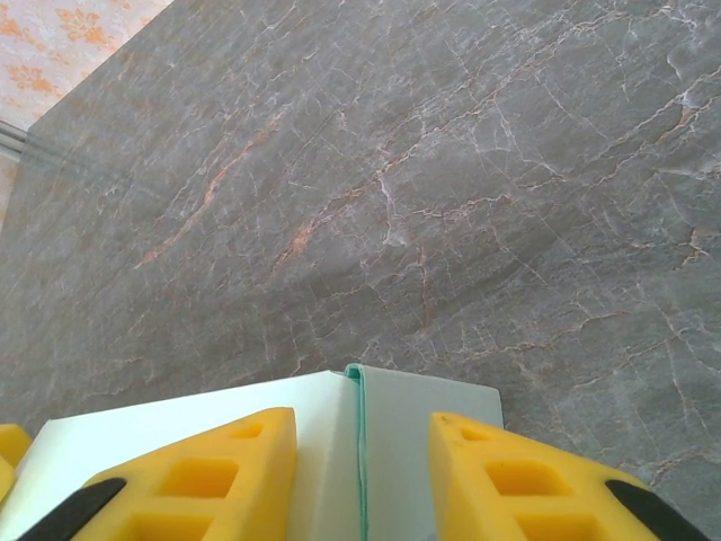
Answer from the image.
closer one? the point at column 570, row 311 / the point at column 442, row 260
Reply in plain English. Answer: That would be the point at column 570, row 311.
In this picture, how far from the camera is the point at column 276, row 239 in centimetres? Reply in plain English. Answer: That's 28.1 cm.
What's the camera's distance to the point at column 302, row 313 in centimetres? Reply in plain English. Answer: The point at column 302, row 313 sits about 25.1 cm away.
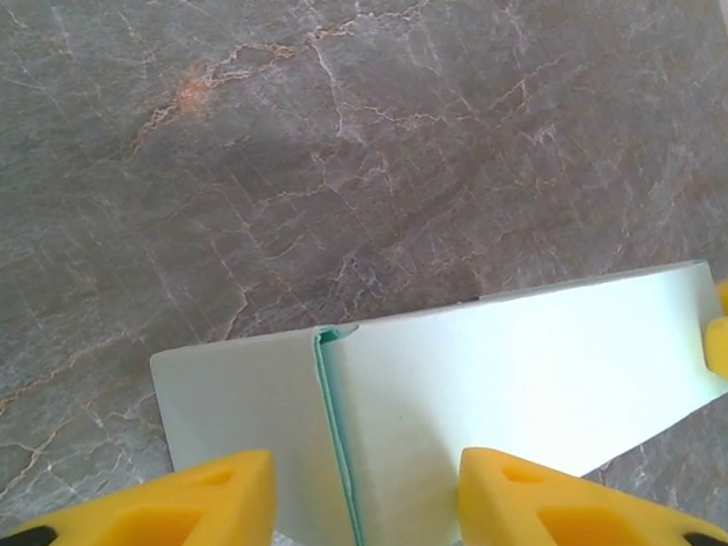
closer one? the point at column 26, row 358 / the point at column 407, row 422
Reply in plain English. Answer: That would be the point at column 407, row 422.
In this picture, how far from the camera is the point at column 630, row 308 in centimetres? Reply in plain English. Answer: That's 14.0 cm.
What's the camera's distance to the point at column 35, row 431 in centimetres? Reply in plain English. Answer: The point at column 35, row 431 sits about 14.5 cm away.
